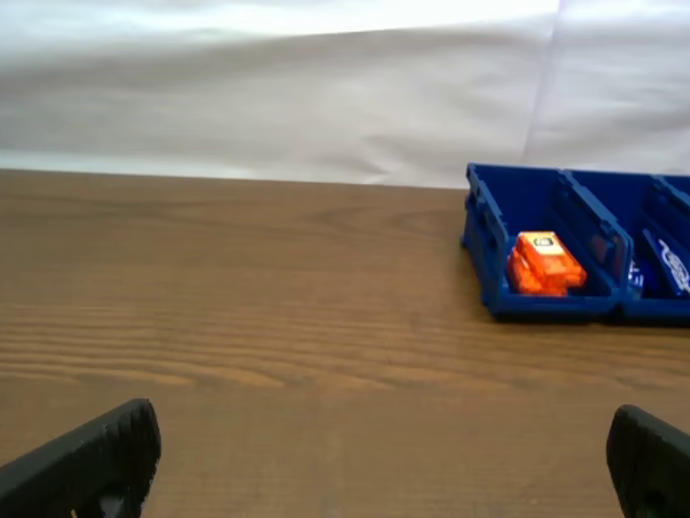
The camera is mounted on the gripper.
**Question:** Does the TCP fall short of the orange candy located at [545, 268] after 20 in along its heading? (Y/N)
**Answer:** N

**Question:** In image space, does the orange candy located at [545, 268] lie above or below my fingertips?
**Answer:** above

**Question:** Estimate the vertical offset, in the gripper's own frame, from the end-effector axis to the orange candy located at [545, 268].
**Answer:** down by 4.0 in

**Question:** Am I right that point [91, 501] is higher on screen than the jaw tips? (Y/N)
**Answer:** N

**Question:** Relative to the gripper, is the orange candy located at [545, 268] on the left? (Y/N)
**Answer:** N

